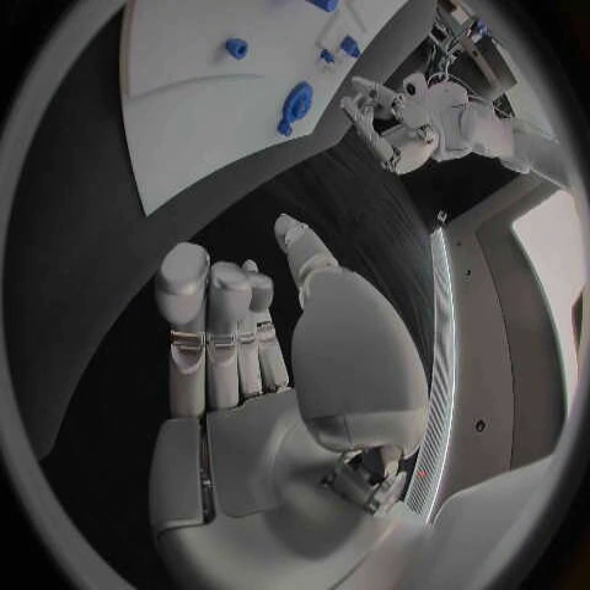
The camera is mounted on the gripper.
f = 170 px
> What's the depth to the surface at (x=194, y=176) (millimetres)?
166 mm
> Is the gap between the camera and the surface at (x=317, y=145) smaller than 1000 mm? Reply YES or NO.
YES
> From the camera, how far is the surface at (x=186, y=226) (millimetres)?
233 mm
> Identify the one closer to the camera: the surface at (x=154, y=204) or the surface at (x=393, y=232).
the surface at (x=154, y=204)
